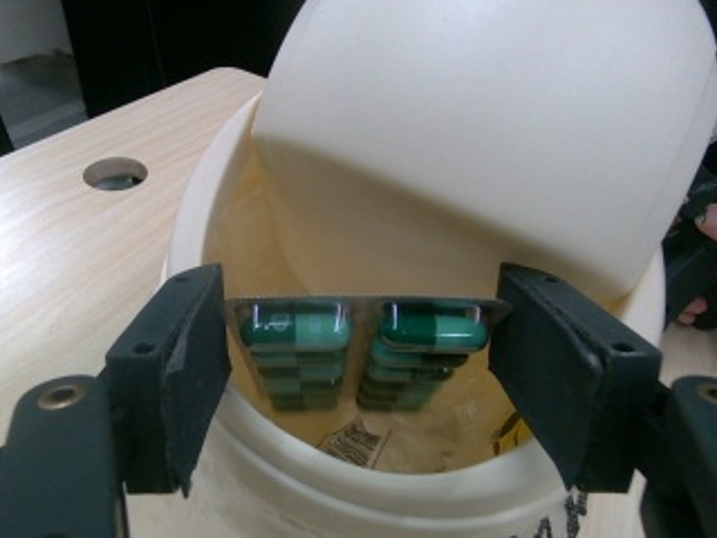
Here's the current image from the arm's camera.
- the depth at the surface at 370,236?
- 117 mm
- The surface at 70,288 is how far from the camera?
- 287 mm
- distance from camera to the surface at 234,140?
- 118 mm
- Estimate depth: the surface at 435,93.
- 94 mm
